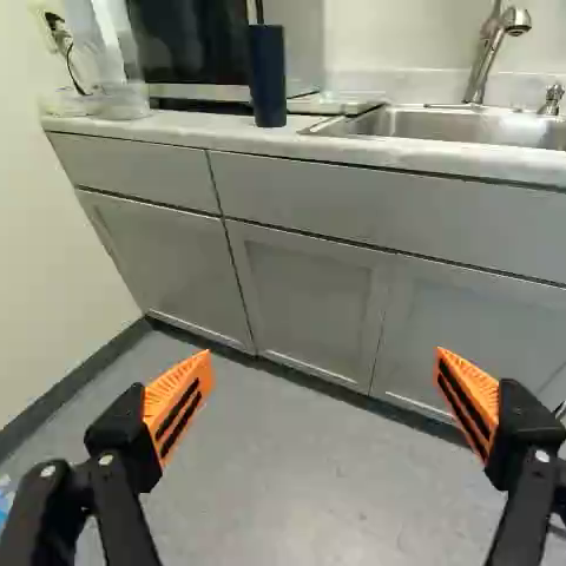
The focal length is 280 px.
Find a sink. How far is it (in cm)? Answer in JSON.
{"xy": [505, 131], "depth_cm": 76.4}
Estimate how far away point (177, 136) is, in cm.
63.5
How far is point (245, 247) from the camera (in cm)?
78.4
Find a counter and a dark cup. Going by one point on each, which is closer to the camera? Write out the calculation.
Counter: pixel (186, 133), depth ≈ 62.3 cm
Dark cup: pixel (267, 77), depth ≈ 56.1 cm
Compare the depths: 56.1 < 62.3
Closer to the camera: dark cup
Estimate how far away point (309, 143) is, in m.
0.534
